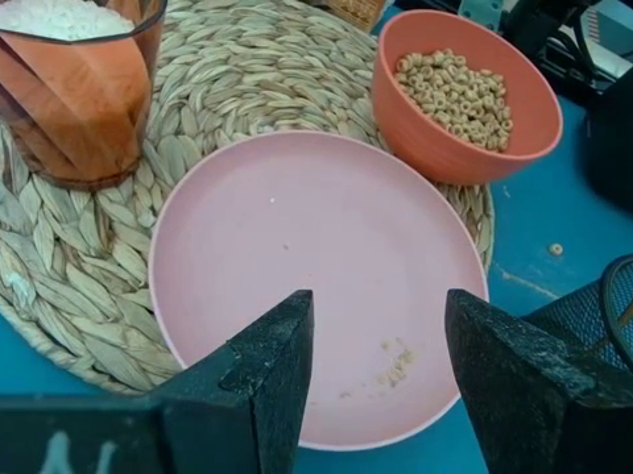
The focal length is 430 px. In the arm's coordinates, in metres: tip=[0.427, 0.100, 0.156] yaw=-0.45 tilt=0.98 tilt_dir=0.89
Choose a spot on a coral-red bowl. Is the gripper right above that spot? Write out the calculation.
Coral-red bowl: at (425, 30)
Where the gripper would land: (278, 423)
Error right in the image ~ 0.077 m
Error up in the image ~ 0.284 m
Image right, in the arm's axes = (cos(yaw), sin(yaw)) = (cos(-0.45), sin(-0.45)) = (0.900, -0.435)
Image up, in the arm's axes = (-sin(yaw), cos(yaw)) = (0.435, 0.900)
Move = error right * image right + error up * image up = 0.077 * (0.900, -0.435) + 0.284 * (0.435, 0.900) = (0.193, 0.222) m
Goal = tip + move = (0.427, 0.100) + (0.193, 0.222) = (0.620, 0.322) m
Length of the move = sqrt(0.193**2 + 0.222**2) = 0.294 m
Lined up (within 0.02 m)? 0.294 >= 0.02, so no
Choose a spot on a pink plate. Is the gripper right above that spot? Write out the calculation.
Pink plate: at (302, 211)
Where the gripper would land: (278, 423)
Error right in the image ~ 0.002 m
Error up in the image ~ 0.131 m
Image right, in the arm's axes = (cos(yaw), sin(yaw)) = (cos(-0.45), sin(-0.45)) = (0.900, -0.435)
Image up, in the arm's axes = (-sin(yaw), cos(yaw)) = (0.435, 0.900)
Move = error right * image right + error up * image up = 0.002 * (0.900, -0.435) + 0.131 * (0.435, 0.900) = (0.059, 0.117) m
Goal = tip + move = (0.427, 0.100) + (0.059, 0.117) = (0.486, 0.217) m
Length of the move = sqrt(0.059**2 + 0.117**2) = 0.131 m
Lined up (within 0.02 m)? 0.131 >= 0.02, so no
